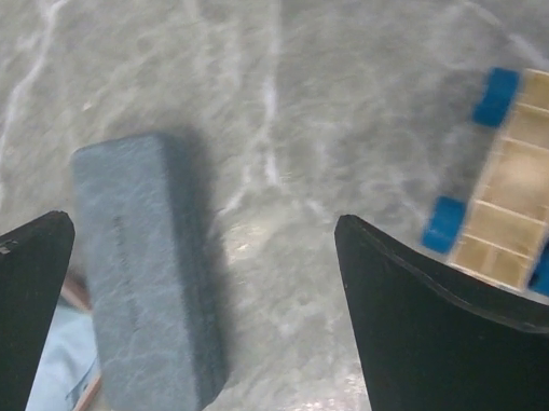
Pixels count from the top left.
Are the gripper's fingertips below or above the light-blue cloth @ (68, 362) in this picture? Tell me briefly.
The gripper's fingertips appear above the light-blue cloth @ (68, 362) in the picture.
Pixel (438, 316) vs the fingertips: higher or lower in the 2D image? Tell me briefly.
Pixel (438, 316) is lower in the 2D image.
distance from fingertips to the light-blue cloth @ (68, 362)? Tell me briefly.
The Euclidean distance from the gripper fingertips to the light-blue cloth @ (68, 362) is 9.1 inches.
